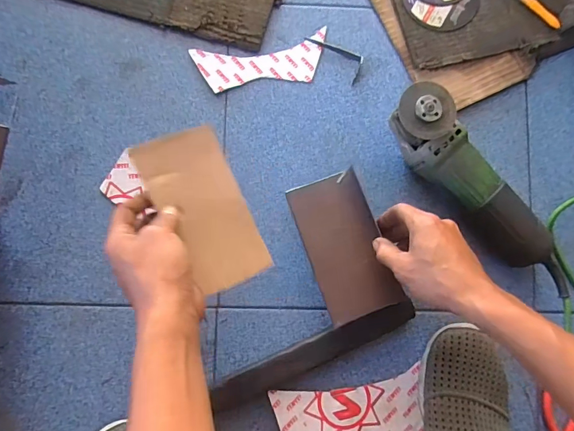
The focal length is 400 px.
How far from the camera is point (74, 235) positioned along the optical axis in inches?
19.32

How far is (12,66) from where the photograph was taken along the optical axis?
19.87 inches

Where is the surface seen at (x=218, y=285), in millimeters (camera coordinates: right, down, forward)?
(-67, 69, 391)

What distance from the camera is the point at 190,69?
51.5 centimetres

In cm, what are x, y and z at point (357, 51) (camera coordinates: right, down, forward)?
(9.5, -21.9, 53.0)

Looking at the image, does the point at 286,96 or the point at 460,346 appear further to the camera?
the point at 286,96

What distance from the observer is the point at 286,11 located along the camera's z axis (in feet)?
1.751

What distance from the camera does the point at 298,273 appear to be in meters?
0.497

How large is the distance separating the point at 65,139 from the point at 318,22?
14.26 inches

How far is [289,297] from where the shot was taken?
1.623 feet

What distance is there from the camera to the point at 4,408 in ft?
1.550

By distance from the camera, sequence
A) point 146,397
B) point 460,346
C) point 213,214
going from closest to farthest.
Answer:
point 146,397, point 213,214, point 460,346

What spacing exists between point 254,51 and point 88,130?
235 mm

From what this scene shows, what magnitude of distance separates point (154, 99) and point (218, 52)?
0.340ft

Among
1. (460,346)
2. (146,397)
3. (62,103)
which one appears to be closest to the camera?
(146,397)

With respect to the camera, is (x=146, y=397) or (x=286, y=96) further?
(x=286, y=96)

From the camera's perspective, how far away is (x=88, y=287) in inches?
19.13

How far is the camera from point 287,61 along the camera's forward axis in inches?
20.50

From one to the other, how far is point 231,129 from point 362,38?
0.216 m

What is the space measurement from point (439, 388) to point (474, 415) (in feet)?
0.151

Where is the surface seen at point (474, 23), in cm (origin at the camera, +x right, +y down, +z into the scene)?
(25.1, -25.7, 53.1)

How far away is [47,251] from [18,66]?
0.784 feet

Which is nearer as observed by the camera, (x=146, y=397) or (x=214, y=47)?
(x=146, y=397)
